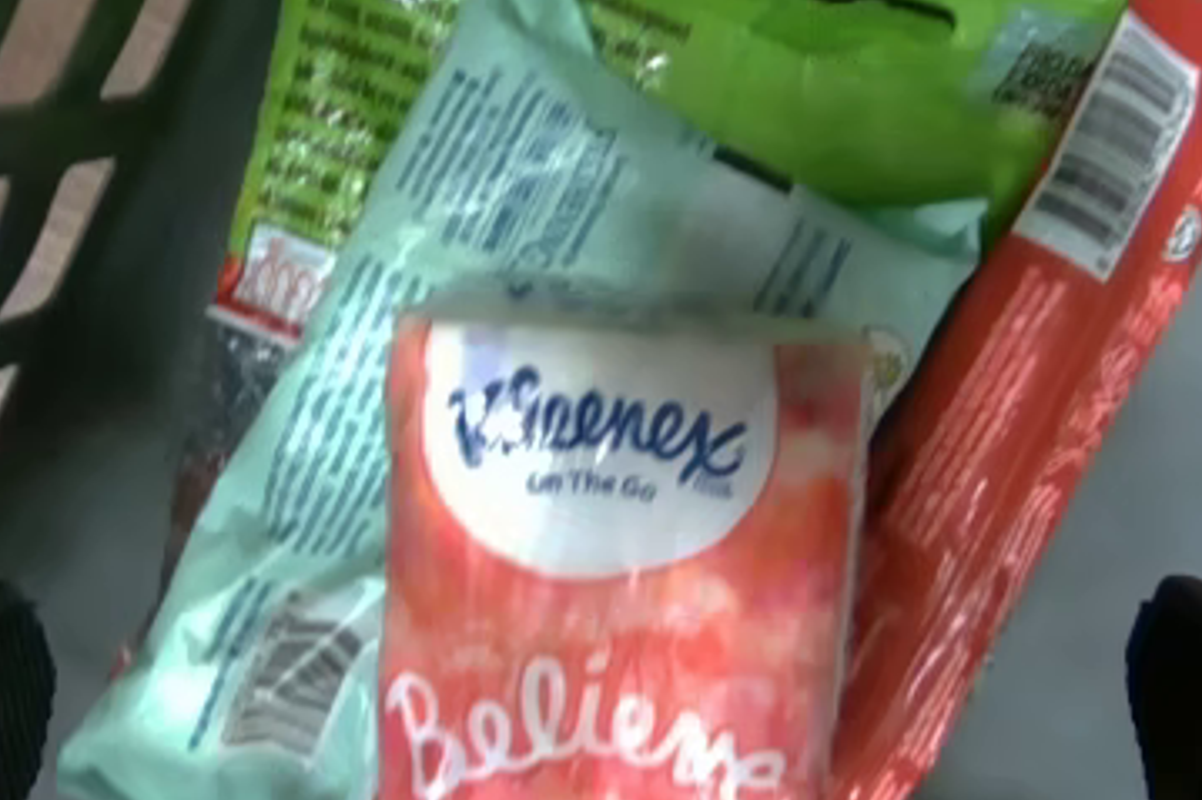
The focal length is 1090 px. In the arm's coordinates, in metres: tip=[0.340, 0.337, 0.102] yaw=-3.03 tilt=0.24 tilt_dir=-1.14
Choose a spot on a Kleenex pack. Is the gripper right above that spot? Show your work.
Kleenex pack: at (627, 587)
Spot straight below the gripper: (593, 573)
Offset right in the picture ≈ 0.004 m
Offset up in the picture ≈ -0.001 m
Picture right, in the arm's axes = (cos(yaw), sin(yaw)) = (cos(-3.03), sin(-3.03)) = (-0.994, -0.111)
Picture up, in the arm's axes = (-sin(yaw), cos(yaw)) = (0.111, -0.994)
Move = offset right · picture right + offset up · picture up = 0.004 · (-0.994, -0.111) + (-0.001) · (0.111, -0.994) = (-0.004, 0.001) m
New position = tip + move = (0.340, 0.337) + (-0.004, 0.001) = (0.336, 0.338) m
Length of the move = √((-0.004)² + 0.001²) = 0.004 m
Lined up (within 0.02 m)? 0.004 < 0.02, so yes
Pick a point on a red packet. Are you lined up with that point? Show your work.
Red packet: at (1029, 386)
Spot straight below the gripper: (593, 573)
Offset right in the picture ≈ 0.054 m
Offset up in the picture ≈ 0.006 m
Picture right, in the arm's axes = (cos(yaw), sin(yaw)) = (cos(-3.03), sin(-3.03)) = (-0.994, -0.111)
Picture up, in the arm's axes = (-sin(yaw), cos(yaw)) = (0.111, -0.994)
Move = offset right · picture right + offset up · picture up = 0.054 · (-0.994, -0.111) + 0.006 · (0.111, -0.994) = (-0.053, -0.012) m
New position = tip + move = (0.340, 0.337) + (-0.053, -0.012) = (0.287, 0.325) m
Length of the move = √((-0.053)² + (-0.012)²) = 0.054 m
Lined up (within 0.02 m)? 0.054 ≥ 0.02, so no
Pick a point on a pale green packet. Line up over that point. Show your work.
Pale green packet: at (497, 219)
Spot straight below the gripper: (593, 573)
Offset right in the picture ≈ -0.015 m
Offset up in the picture ≈ 0.028 m
Picture right, in the arm's axes = (cos(yaw), sin(yaw)) = (cos(-3.03), sin(-3.03)) = (-0.994, -0.111)
Picture up, in the arm's axes = (-sin(yaw), cos(yaw)) = (0.111, -0.994)
Move = offset right · picture right + offset up · picture up = -0.015 · (-0.994, -0.111) + 0.028 · (0.111, -0.994) = (0.018, -0.026) m
New position = tip + move = (0.340, 0.337) + (0.018, -0.026) = (0.358, 0.311) m
Length of the move = √(0.018² + (-0.026)²) = 0.032 m
Already lined up (within 0.02 m)? 0.032 ≥ 0.02, so no
